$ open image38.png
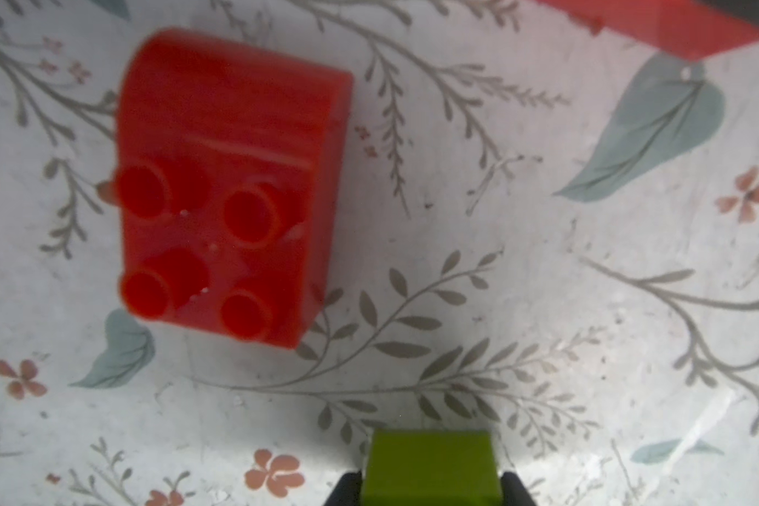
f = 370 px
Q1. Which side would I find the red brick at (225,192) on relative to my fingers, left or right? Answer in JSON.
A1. {"answer": "left"}

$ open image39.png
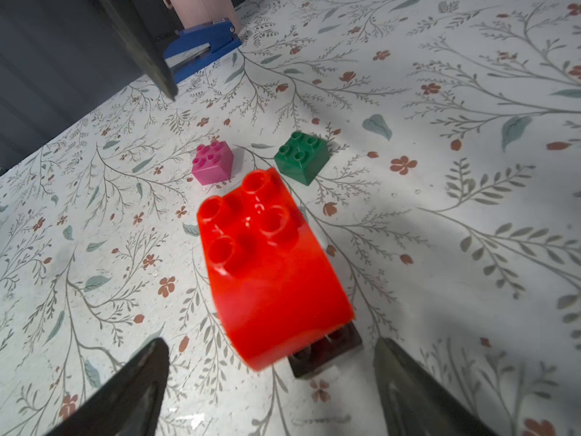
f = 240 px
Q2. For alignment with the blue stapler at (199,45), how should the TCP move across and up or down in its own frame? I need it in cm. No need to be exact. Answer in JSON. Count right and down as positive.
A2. {"right_cm": -12, "down_cm": -14}

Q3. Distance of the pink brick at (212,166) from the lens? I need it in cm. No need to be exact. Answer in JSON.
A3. {"answer_cm": 23}

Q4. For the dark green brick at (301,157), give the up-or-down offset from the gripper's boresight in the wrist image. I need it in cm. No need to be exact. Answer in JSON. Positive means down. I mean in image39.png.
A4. {"down_cm": -4}

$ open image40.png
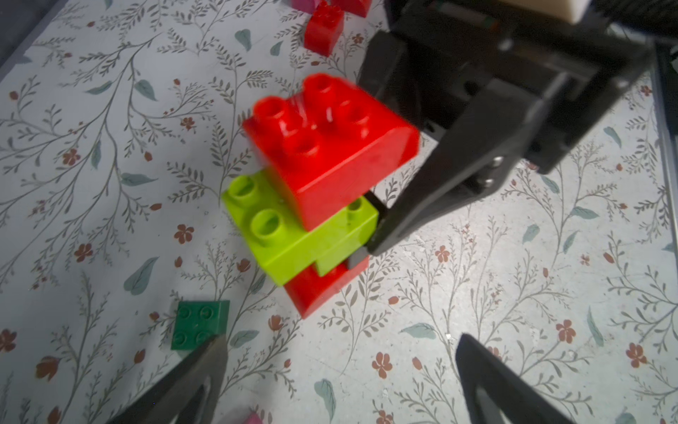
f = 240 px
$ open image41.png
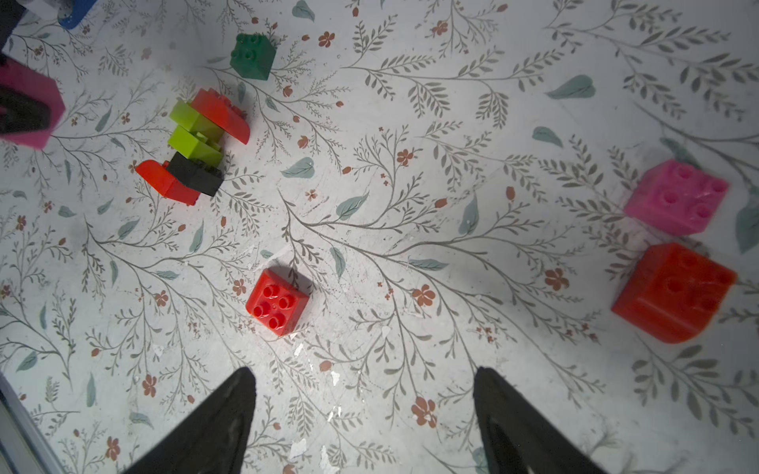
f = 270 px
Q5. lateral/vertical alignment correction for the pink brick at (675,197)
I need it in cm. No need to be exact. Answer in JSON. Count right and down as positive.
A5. {"right_cm": 18, "down_cm": -4}

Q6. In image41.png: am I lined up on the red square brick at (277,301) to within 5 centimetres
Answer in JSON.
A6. {"answer": false}

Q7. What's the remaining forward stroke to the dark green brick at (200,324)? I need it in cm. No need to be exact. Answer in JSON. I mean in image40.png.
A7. {"answer_cm": 6}

